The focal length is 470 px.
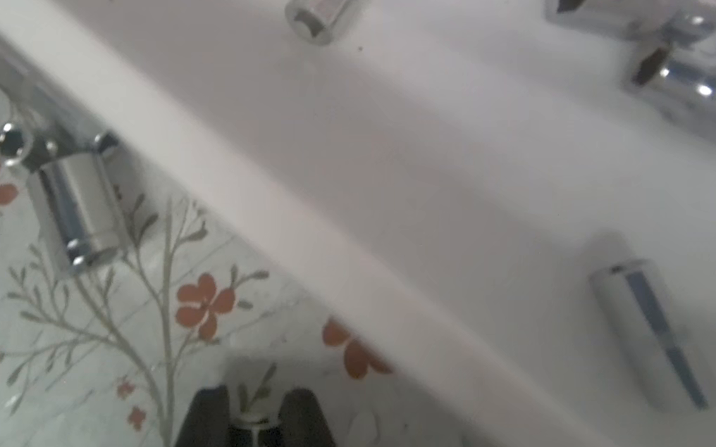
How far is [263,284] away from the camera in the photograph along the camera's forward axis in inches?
4.33

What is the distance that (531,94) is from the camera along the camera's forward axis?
12.7 cm

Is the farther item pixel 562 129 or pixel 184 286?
pixel 562 129

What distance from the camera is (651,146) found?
0.131m

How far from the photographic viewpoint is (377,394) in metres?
0.112

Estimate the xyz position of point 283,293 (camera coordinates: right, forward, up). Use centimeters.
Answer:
(-1.8, 11.1, -1.5)

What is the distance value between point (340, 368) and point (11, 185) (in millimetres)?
87

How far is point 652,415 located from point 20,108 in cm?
15.9

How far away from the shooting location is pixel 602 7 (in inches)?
4.60

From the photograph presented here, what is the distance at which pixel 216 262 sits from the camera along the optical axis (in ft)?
0.355

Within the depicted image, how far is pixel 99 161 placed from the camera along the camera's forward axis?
96 millimetres

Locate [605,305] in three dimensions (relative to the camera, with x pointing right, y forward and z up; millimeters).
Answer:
(51, 120, -15)

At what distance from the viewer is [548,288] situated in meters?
0.122

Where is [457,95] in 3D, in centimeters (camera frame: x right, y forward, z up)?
(2.4, 12.3, 3.0)

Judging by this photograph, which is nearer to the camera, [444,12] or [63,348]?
[63,348]

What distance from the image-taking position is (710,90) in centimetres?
12.2

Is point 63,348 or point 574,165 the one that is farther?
point 574,165

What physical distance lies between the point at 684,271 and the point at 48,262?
146 mm

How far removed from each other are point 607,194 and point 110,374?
12.1 centimetres

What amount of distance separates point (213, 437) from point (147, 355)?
0.030 m
